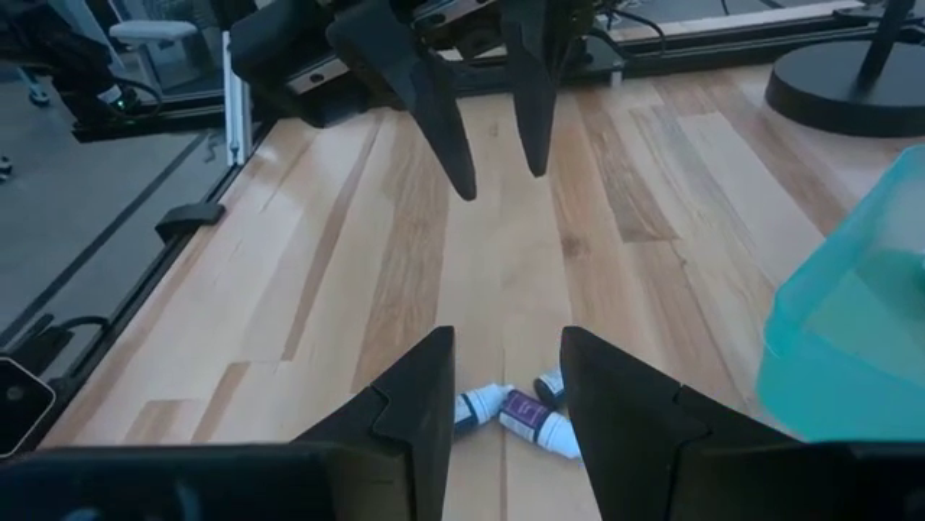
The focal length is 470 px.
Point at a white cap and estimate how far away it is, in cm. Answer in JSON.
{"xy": [486, 397], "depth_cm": 24.1}
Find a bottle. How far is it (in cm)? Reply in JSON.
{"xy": [538, 424], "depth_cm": 22.6}
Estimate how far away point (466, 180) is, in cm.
16.6
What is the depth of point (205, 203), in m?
0.442
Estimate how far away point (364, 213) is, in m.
0.409
